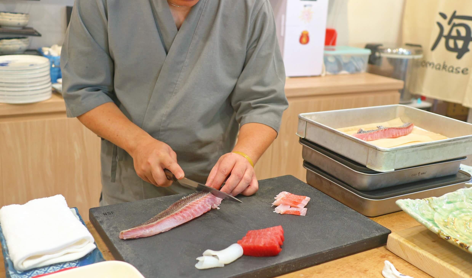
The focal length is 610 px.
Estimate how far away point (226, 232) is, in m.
1.119
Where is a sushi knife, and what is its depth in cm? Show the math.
Location: (199, 187)
Edge pixels: (164, 171), (242, 202)
Apparent size = √((242 - 164)² + (202 - 171)²) = 84 px
True size ≈ 16.7 cm
Distance = focal length · true size / apparent size = 610 · 16.7 / 84 = 121.3 cm
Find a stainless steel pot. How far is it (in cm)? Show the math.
Location: (396, 65)
Edge pixels: (368, 43), (414, 83)
Apparent size = √((414 - 368)² + (83 - 43)²) = 61 px
True size ≈ 25.9 cm
Distance = focal length · true size / apparent size = 610 · 25.9 / 61 = 259.0 cm
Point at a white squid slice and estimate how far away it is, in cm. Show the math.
Location: (226, 253)
Edge pixels: (203, 255), (242, 252)
Apparent size = √((242 - 203)² + (255 - 252)²) = 39 px
True size ≈ 6.6 cm
Distance = focal length · true size / apparent size = 610 · 6.6 / 39 = 103.2 cm
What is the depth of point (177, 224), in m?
1.122
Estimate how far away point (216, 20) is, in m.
1.328
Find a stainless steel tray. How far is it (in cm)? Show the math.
Location: (369, 175)
Edge pixels: (304, 160), (454, 174)
Apparent size = √((454 - 304)² + (174 - 160)²) = 151 px
True size ≈ 30.8 cm
Distance = focal length · true size / apparent size = 610 · 30.8 / 151 = 124.4 cm
